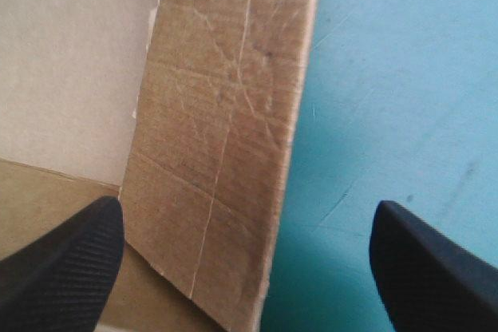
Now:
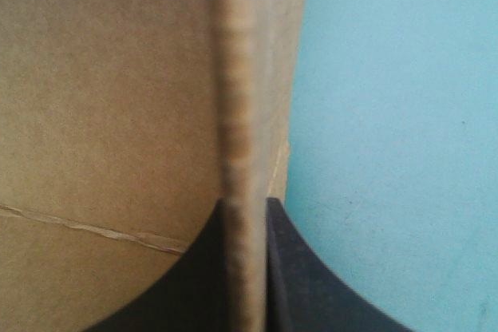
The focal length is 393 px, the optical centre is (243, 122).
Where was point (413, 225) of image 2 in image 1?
[404, 41]
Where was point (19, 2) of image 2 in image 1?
out of view
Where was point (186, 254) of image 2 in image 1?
on the gripper
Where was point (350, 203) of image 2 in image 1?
[322, 3]
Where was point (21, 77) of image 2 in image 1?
out of view
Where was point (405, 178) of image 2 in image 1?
out of view
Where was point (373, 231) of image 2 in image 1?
[346, 45]
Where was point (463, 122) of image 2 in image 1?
out of view
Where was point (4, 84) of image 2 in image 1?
out of view
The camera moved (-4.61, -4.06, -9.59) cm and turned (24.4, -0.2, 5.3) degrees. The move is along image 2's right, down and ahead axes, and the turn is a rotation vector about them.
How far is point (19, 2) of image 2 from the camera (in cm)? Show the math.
Match in image 1: out of view, so can't triangulate
Depth ≈ 17.8 cm
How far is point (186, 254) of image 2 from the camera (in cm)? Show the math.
Match in image 1: it moves with the camera, so can't triangulate
Depth ≈ 8.6 cm
